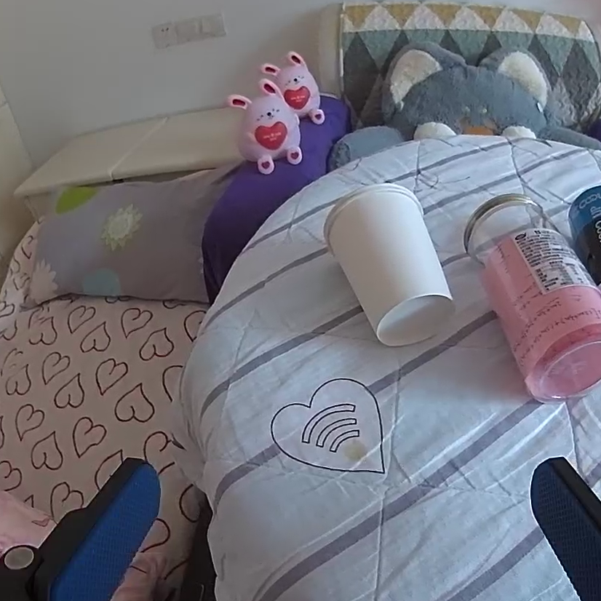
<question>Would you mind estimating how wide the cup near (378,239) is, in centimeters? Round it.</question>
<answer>6 cm</answer>
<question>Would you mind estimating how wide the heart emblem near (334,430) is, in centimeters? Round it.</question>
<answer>7 cm</answer>
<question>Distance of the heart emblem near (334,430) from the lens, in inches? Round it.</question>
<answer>10 in</answer>
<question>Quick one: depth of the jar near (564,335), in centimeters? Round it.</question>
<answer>22 cm</answer>
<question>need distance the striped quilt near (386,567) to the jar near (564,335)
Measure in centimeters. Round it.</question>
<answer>15 cm</answer>
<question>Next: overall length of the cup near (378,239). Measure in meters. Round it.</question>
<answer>0.11 m</answer>
